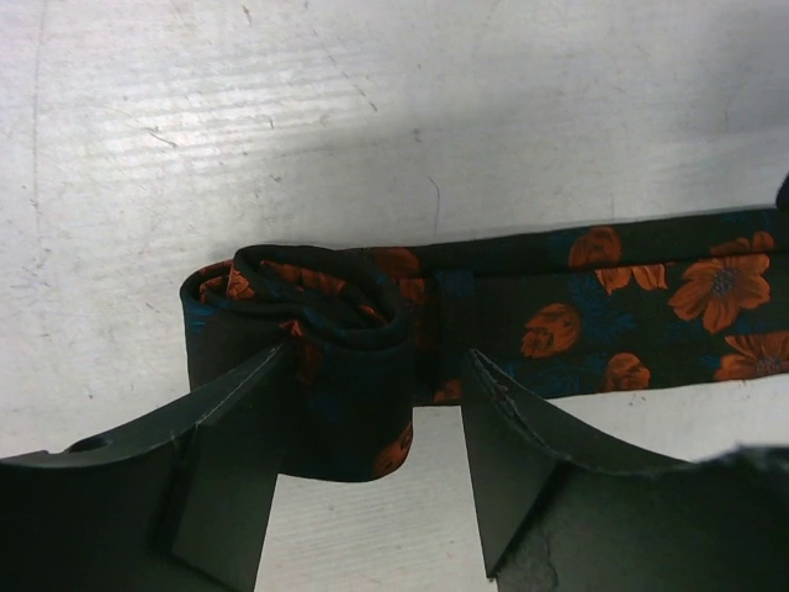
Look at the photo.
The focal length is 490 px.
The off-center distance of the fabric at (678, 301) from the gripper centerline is 11.6 centimetres to the right.
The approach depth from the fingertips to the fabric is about 3.8 centimetres.
